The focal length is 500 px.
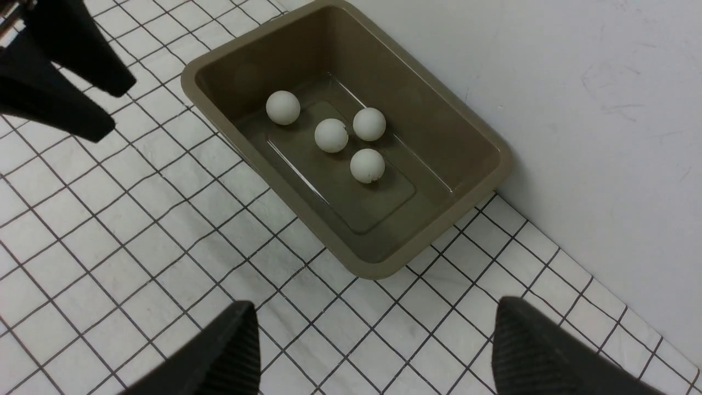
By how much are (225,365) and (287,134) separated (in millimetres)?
529

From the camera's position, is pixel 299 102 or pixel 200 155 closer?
pixel 200 155

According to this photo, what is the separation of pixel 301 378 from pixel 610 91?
0.383 m

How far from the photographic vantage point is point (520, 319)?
0.102 meters

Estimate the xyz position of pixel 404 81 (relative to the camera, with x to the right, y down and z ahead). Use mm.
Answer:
(49, -145, 575)

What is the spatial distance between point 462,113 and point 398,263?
19.1 cm

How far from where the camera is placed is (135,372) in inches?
17.90

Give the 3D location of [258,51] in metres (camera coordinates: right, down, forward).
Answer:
(-0.116, -0.174, 0.558)

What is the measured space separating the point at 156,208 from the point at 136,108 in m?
0.134

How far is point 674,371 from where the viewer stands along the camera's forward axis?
55.2 cm

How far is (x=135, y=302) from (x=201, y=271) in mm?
66

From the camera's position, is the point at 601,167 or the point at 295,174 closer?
the point at 601,167

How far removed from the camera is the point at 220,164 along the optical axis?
567mm

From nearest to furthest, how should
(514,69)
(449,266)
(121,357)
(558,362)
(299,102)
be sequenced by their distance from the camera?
(558,362) → (121,357) → (514,69) → (449,266) → (299,102)

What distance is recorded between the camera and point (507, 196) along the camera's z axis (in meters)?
0.606

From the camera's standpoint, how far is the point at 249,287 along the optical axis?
0.509 m

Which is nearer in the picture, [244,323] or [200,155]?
[244,323]

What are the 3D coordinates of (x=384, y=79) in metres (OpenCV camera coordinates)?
(0.028, -0.153, 0.599)

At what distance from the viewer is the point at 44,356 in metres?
0.447

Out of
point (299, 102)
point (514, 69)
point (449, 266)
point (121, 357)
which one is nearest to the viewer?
point (121, 357)

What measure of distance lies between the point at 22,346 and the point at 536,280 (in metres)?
0.521

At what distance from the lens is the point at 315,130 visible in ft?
2.010

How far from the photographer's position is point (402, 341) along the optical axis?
51.3 cm
